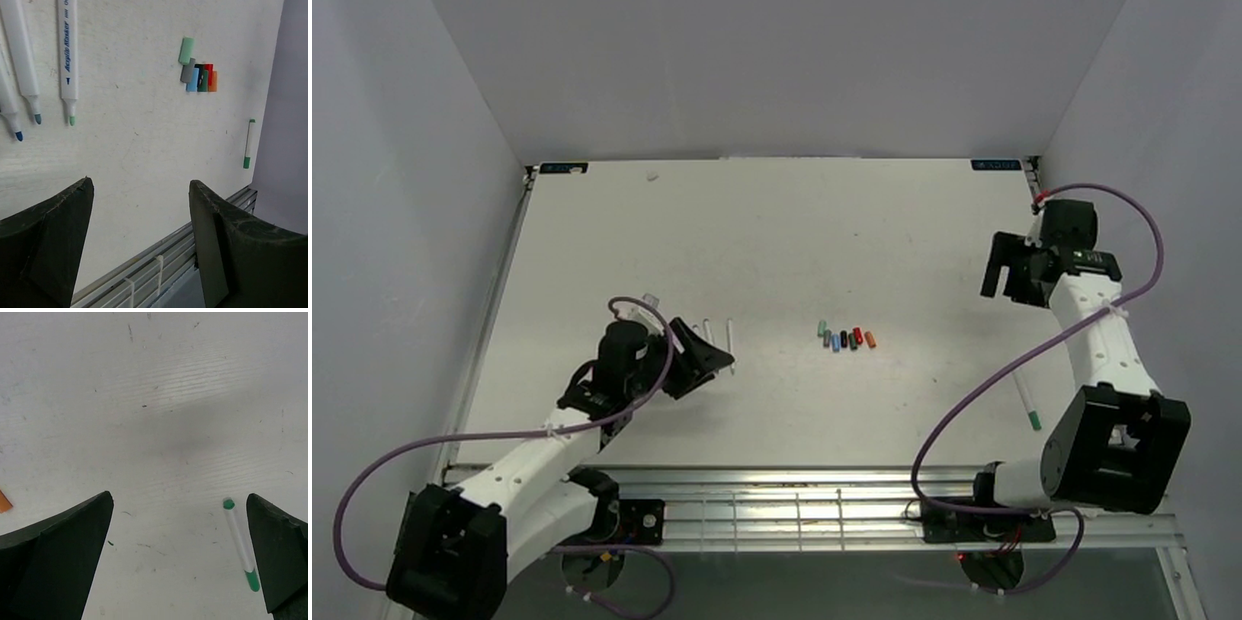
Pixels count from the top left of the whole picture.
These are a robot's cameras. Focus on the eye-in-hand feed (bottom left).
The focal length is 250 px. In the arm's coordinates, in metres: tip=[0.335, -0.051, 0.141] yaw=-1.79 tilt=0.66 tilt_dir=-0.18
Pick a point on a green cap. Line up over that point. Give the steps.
Green cap: at (251, 580)
Going straight down, the gripper lands at: (187, 458)
Gap right in the image ≈ 0.081 m
Gap up in the image ≈ -0.153 m
Image right, in the arm's axes = (cos(yaw), sin(yaw)) = (cos(-1.79), sin(-1.79)) = (-0.217, -0.976)
Image up, in the arm's axes = (-sin(yaw), cos(yaw)) = (0.976, -0.217)
Move = gap right × image right + gap up × image up = 0.081 × (-0.217, -0.976) + (-0.153) × (0.976, -0.217) = (-0.167, -0.046) m
Target = tip + move = (0.335, -0.051) + (-0.167, -0.046) = (0.168, -0.097) m
Length of the move = √((-0.167)² + (-0.046)²) = 0.173 m
Lined up already (within 0.02 m)? 0.173 ≥ 0.02, so no
